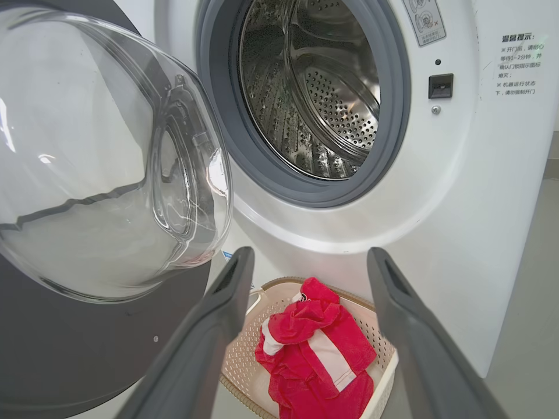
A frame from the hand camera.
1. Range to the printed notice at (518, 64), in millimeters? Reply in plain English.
The printed notice at (518, 64) has a depth from the camera of 229 millimeters.
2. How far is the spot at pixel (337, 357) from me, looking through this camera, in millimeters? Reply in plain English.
From the viewpoint of this photo, the spot at pixel (337, 357) is 469 millimeters away.
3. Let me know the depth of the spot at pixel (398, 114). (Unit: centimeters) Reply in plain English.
The camera is separated from the spot at pixel (398, 114) by 32.7 centimeters.
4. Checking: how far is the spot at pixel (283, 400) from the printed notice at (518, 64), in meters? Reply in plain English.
In the real scene, the spot at pixel (283, 400) and the printed notice at (518, 64) are separated by 0.542 meters, point to point.
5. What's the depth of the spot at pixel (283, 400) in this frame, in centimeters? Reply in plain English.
From the lens, the spot at pixel (283, 400) is about 46.2 centimeters away.
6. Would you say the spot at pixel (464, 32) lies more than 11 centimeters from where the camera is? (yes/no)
yes
